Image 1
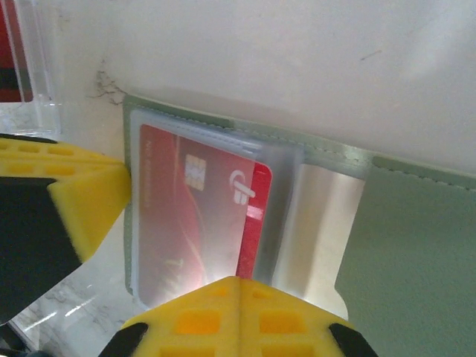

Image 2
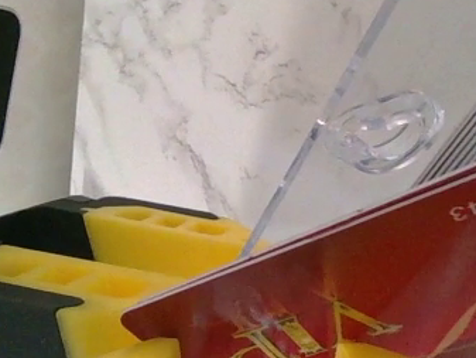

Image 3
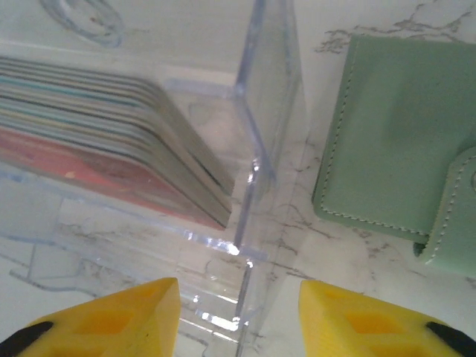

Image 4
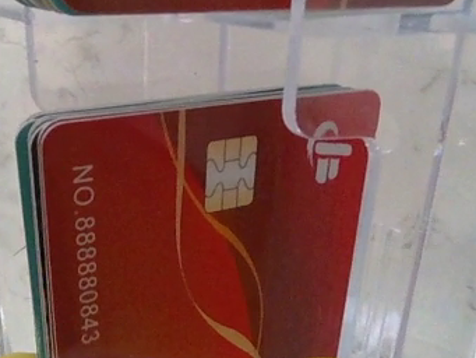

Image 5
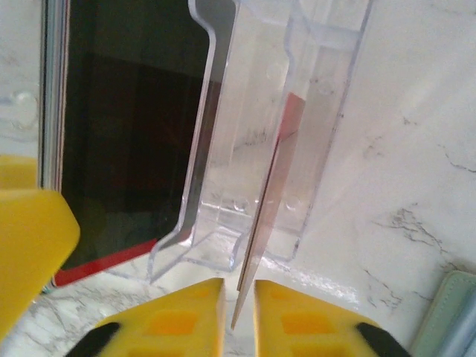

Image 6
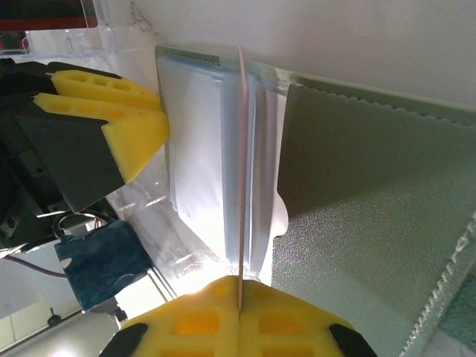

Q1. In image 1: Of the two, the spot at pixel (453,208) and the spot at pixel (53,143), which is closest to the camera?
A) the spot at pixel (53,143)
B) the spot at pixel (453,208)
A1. B

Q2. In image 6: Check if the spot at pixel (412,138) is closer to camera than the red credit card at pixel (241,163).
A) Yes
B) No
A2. A

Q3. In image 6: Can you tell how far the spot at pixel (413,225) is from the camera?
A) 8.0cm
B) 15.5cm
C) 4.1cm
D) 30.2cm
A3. A

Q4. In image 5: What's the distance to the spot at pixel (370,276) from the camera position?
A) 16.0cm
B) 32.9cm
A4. A

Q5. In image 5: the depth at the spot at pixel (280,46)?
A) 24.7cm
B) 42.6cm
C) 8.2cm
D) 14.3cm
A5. D

